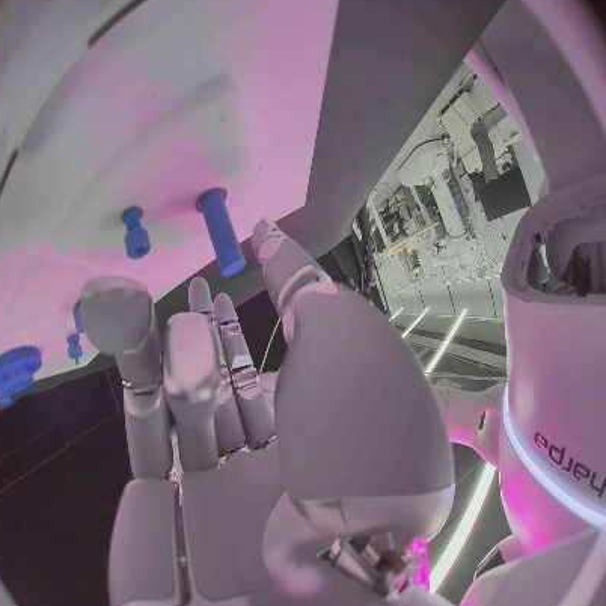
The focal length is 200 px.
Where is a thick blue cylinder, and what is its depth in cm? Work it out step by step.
Pixel: (228, 252)
Edges: (208, 189), (233, 273)
Size in the image = √((233 - 208)² + (273 - 189)²) = 88 px
True size ≈ 4.7 cm
Depth = focal length · true size / size in the image = 200 · 4.7 / 88 = 10.7 cm
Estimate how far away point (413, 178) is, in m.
2.015
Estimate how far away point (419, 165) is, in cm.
176.1
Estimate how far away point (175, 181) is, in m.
0.091
